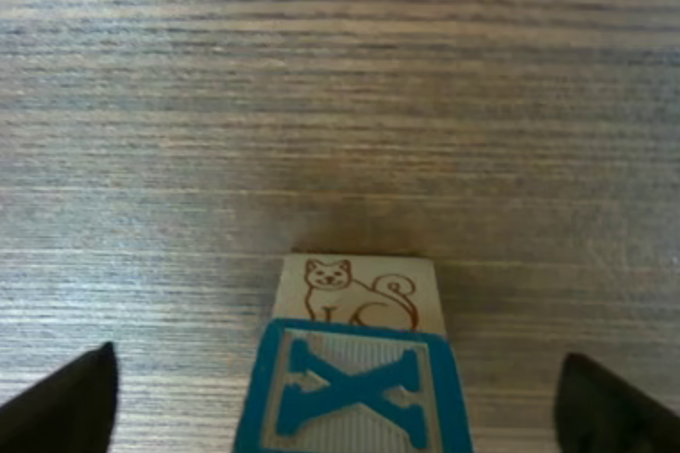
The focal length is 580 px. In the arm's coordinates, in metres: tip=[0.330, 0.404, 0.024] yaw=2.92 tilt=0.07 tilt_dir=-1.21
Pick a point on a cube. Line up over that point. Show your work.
Cube: at (355, 421)
Going straight down, the gripper lands at: (341, 272)
Gap right in the image ≈ 0.003 m
Gap up in the image ≈ 0.009 m, after correcting for the viewing angle (in raw pixels, the point is below the landing spot)
Image right, in the arm's axes = (cos(yaw), sin(yaw)) = (cos(2.92), sin(2.92)) = (-0.976, 0.220)
Image up, in the arm's axes = (-sin(yaw), cos(yaw)) = (-0.220, -0.976)
Move = gap right · image right + gap up · image up = 0.003 · (-0.976, 0.220) + 0.009 · (-0.220, -0.976) = (-0.005, -0.008) m
New position = tip + move = (0.330, 0.404) + (-0.005, -0.008) = (0.325, 0.396) m
Distance to move = √((-0.005)² + (-0.008)²) = 0.009 m
Lined up to begin with (within 0.02 m)? 0.009 < 0.02, so yes
